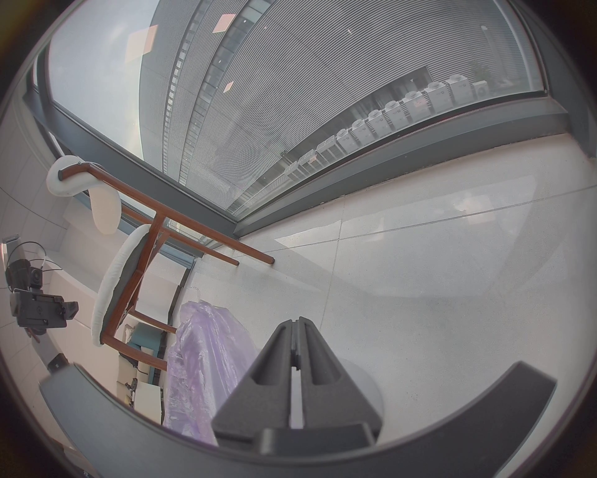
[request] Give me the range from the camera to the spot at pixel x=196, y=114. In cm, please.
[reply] About 38.0cm.
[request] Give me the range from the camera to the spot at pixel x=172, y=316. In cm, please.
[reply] About 238.2cm.
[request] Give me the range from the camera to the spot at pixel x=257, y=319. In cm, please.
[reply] About 45.3cm.
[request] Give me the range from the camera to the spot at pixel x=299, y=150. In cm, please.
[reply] About 43.7cm.
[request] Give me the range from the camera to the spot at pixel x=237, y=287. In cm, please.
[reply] About 67.6cm.
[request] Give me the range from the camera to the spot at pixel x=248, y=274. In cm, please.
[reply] About 64.2cm.
